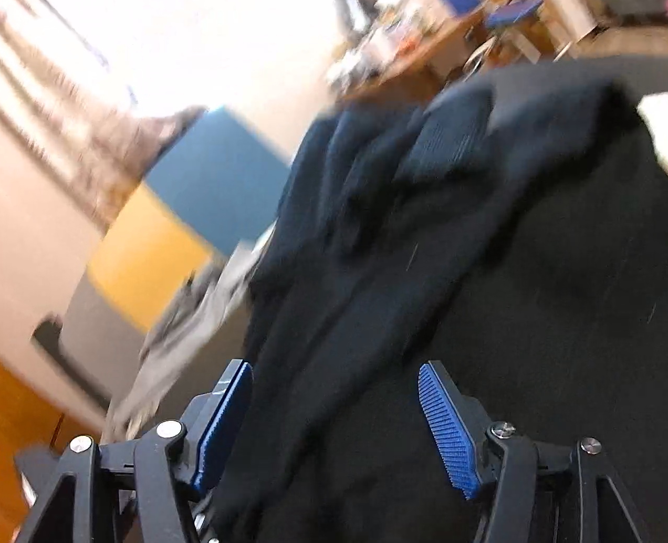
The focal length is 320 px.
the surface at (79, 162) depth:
89 cm.
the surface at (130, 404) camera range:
90 cm.
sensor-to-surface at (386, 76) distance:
93 cm.
